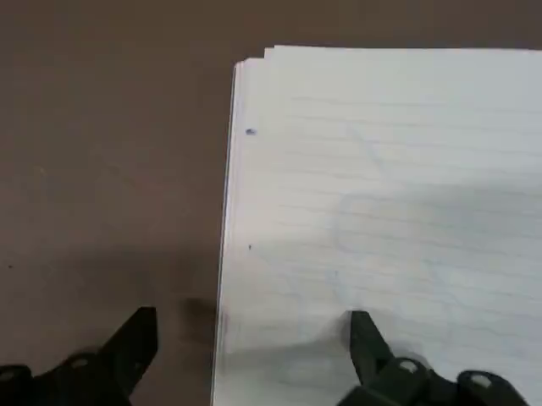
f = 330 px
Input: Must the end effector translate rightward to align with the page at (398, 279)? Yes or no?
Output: Yes
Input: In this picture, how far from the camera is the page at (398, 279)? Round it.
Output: 14 centimeters
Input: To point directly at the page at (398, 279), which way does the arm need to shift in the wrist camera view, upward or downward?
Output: Up
